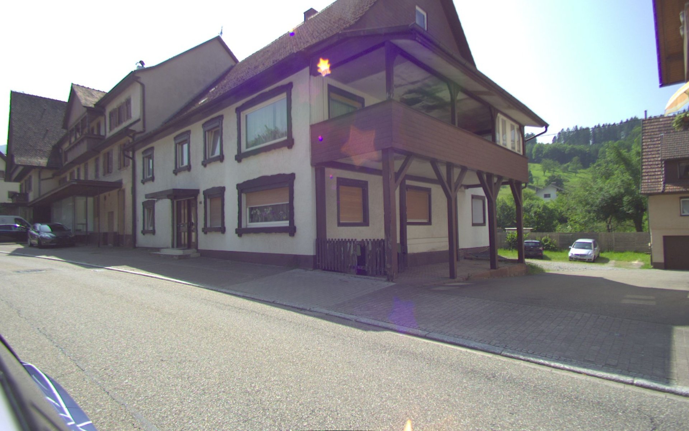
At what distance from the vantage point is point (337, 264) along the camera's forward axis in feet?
31.0

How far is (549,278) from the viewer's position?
13.2m

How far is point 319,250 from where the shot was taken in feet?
32.3

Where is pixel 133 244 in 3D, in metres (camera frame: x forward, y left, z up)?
(19.75, 11.34, -1.61)

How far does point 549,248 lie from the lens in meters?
34.1

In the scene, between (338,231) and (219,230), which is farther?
(219,230)

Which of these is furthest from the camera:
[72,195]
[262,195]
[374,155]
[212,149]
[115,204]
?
[72,195]

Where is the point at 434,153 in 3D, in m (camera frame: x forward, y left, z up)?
(9.38, -2.50, 1.54)

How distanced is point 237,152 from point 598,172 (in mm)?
40177

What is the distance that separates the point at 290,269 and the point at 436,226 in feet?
23.8

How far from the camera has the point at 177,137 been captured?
632 inches

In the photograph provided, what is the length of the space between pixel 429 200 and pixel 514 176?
337cm

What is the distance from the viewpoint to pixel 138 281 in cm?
960

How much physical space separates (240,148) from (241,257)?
12.0 ft

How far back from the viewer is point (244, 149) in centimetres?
1247

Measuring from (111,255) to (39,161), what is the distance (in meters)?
26.0

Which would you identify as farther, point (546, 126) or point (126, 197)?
point (126, 197)

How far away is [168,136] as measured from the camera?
17.0 m

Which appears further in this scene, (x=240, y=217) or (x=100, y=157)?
(x=100, y=157)

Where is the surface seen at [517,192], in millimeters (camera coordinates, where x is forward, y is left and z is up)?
(14738, -7336, 862)

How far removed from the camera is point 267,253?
11357 mm

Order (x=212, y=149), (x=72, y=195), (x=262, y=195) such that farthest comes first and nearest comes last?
(x=72, y=195), (x=212, y=149), (x=262, y=195)

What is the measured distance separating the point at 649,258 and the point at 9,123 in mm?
62575
